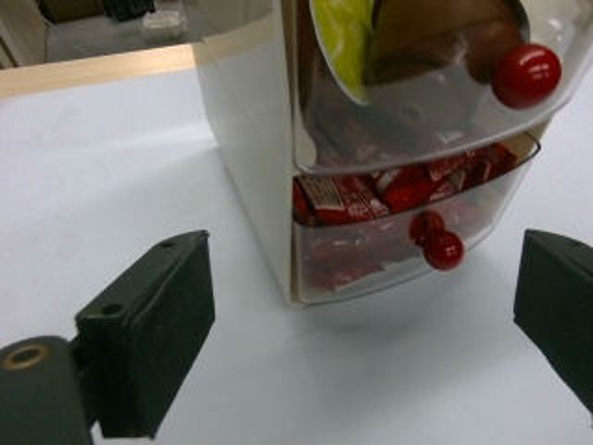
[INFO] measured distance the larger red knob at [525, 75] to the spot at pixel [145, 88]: 0.321 m
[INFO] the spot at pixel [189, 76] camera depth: 0.359 m
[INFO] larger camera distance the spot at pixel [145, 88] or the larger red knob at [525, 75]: the spot at pixel [145, 88]
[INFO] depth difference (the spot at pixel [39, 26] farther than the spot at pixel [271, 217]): 1.572 m
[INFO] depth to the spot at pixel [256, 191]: 0.188 m
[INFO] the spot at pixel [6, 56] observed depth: 1.436 m
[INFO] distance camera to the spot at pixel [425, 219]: 0.172 m
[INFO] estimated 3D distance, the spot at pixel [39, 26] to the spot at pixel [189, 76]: 1.815 m
